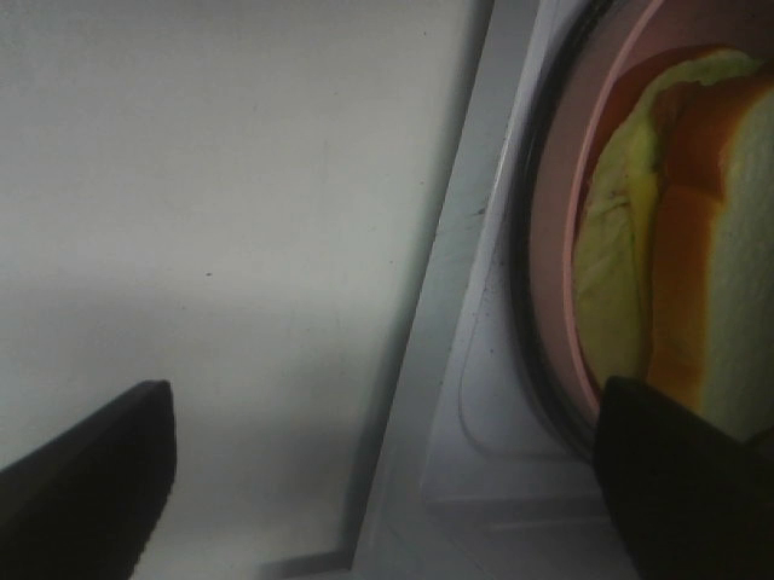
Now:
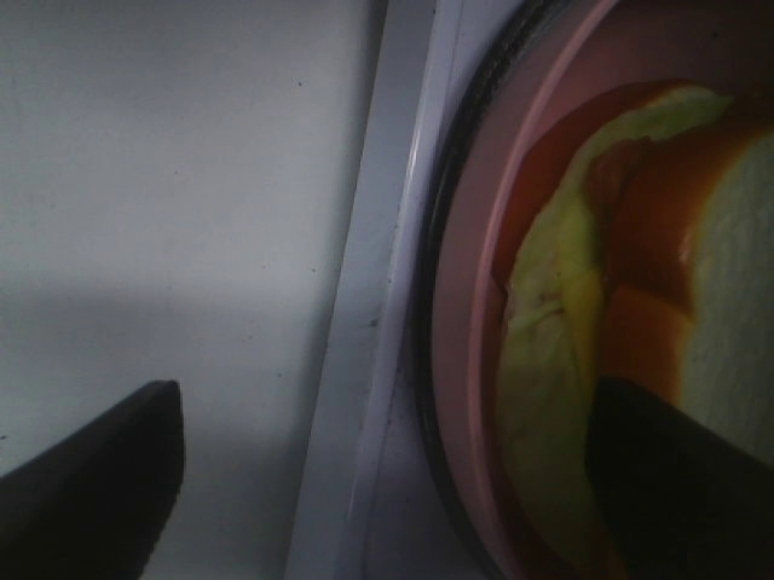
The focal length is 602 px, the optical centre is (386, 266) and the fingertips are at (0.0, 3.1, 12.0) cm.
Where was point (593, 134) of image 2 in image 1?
[659, 75]
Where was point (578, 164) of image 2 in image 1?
[648, 95]
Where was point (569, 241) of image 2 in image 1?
[636, 152]
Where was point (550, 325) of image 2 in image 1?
[617, 214]
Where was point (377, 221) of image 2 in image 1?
[487, 137]
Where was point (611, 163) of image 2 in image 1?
[671, 96]
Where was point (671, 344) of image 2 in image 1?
[707, 222]
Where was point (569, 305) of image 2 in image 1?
[632, 199]
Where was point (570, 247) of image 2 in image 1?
[637, 156]
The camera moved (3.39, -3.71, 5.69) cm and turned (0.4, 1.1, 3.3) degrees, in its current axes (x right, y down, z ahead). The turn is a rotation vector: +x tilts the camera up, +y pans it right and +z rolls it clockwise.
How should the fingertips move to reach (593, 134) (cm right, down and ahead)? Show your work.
Match in image 1: (659, 75)
Lens distortion: small
Corrected for the turn = (659, 75) rotated by (-0.4, -1.1, -3.3) degrees = (633, 66)
Shift in y = 66 - 134 = -68 px
Pixels from centre = 66 - 266 = -200 px
Depth = (focal length * move down - pixels from centre * move ahead) / shift = (602 * (-3.71) - (-200) * 5.69) / (-68) = (-2233.42 - (-1138)) / (-68) = -1095.42 / (-68) = 16.1 cm
Right of the camera = (x - centre x) * depth / focal length = (593 - 386) * 16.1 / 602 = 5.5 cm
Down from the camera = (y - centre y) * depth / focal length = (134 - 266) * 16.1 / 602 = -3.5 cm
From the fingertips = (right, down, depth) - fingertips = (5.5, -3.5, 16.1) - (0.0, 3.1, 12.0) = (5.5, -6.6, 4.1) cm
Between the fingers? no
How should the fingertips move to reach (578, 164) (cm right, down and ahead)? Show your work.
Match in image 1: (648, 95)
Lens distortion: small
Corrected for the turn = (648, 95) rotated by (-0.4, -1.1, -3.3) degrees = (624, 87)
Shift in y = 87 - 164 = -77 px
Pixels from centre = 87 - 266 = -179 px
Depth = (focal length * move down - pixels from centre * move ahead) / shift = (602 * (-3.71) - (-179) * 5.69) / (-77) = (-2233.42 - (-1018.51)) / (-77) = -1214.91 / (-77) = 15.8 cm
Right of the camera = (x - centre x) * depth / focal length = (578 - 386) * 15.8 / 602 = 5.0 cm
Down from the camera = (y - centre y) * depth / focal length = (164 - 266) * 15.8 / 602 = -2.7 cm
From the fingertips = (right, down, depth) - fingertips = (5.0, -2.7, 15.8) - (0.0, 3.1, 12.0) = (5.0, -5.8, 3.8) cm
Between the fingers? no
